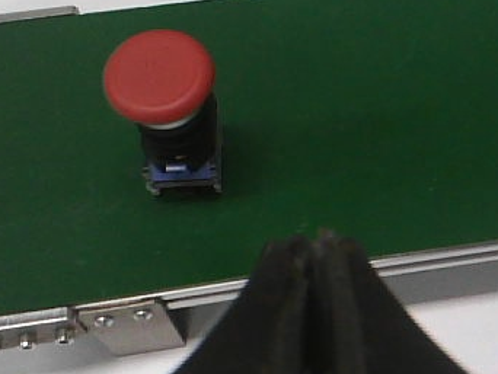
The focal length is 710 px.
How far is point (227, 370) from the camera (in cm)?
7.8
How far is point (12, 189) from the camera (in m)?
0.307
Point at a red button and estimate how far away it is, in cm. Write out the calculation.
Location: (160, 72)
Edges: (104, 77), (213, 77)
Size in the image = 213 - 104 = 109 px
Actual size ≈ 3.8 cm
Distance = focal length × actual size / size in the image = 710 × 3.8 / 109 = 24.8 cm
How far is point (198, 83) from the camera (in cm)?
25.0
